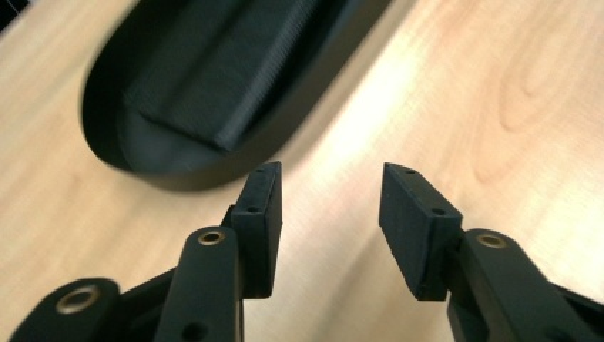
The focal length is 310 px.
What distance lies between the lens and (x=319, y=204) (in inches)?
6.28

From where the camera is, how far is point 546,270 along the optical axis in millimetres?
123

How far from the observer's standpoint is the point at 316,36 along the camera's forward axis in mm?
196

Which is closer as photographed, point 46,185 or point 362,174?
point 362,174

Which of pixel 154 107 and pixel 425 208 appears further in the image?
pixel 154 107

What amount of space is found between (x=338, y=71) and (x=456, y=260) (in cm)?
13.5

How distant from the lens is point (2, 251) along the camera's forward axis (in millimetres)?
208

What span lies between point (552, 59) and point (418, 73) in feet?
0.207

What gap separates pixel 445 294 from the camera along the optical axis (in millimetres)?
78

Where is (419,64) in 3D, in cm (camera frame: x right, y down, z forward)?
(6.6, -6.0, 17.3)

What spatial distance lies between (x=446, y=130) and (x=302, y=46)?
0.099 m

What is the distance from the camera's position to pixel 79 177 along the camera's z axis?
0.704 feet

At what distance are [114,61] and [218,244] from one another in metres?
0.210

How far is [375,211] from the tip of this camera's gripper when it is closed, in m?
0.047

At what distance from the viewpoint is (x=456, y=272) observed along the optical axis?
0.071 meters

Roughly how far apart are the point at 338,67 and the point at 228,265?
0.145 metres

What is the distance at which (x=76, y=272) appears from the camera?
0.185 meters

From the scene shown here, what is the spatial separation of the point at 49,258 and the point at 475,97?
0.882ft

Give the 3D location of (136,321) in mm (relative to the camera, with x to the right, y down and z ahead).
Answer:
(-33, 30, 60)

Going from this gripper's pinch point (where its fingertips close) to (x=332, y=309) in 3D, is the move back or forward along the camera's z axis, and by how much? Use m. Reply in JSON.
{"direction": "forward", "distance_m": 0.026}

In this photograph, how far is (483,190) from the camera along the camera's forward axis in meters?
0.140

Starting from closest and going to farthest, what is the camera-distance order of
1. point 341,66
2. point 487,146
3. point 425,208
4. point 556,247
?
point 425,208 < point 556,247 < point 487,146 < point 341,66

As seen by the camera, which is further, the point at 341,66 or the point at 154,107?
the point at 154,107

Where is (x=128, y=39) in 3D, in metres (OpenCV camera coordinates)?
(-0.125, -0.095, 0.221)

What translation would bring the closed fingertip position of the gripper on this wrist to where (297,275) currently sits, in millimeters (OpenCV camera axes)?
(-12, 43, 36)

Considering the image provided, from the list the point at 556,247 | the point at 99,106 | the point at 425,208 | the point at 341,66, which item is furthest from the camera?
the point at 99,106

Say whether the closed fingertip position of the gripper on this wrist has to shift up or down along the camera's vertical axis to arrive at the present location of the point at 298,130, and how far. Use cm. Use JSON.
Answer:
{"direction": "up", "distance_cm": 3.1}
